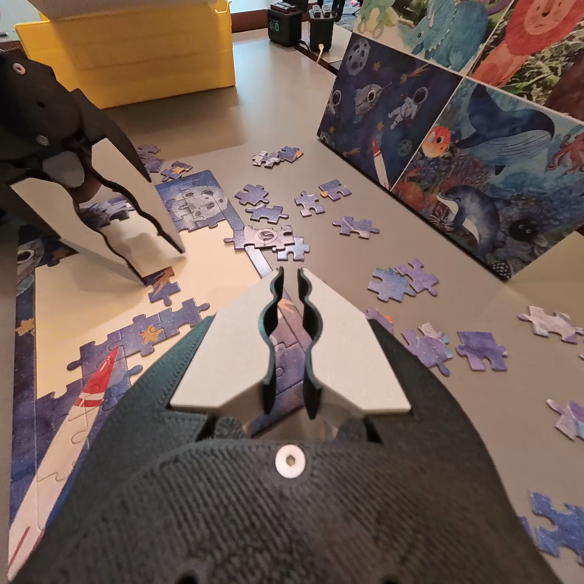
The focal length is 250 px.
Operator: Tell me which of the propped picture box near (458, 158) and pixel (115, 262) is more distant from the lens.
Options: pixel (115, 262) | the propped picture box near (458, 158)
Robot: the propped picture box near (458, 158)
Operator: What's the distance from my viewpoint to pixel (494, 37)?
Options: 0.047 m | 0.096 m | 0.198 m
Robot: 0.198 m
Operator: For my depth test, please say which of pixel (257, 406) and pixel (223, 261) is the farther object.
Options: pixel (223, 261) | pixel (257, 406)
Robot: pixel (223, 261)
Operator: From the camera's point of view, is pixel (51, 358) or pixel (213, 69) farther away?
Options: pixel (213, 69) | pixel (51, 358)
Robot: pixel (213, 69)
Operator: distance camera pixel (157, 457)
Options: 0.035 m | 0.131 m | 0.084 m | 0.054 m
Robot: 0.054 m
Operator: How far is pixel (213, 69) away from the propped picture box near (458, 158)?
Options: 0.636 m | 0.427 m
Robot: 0.427 m
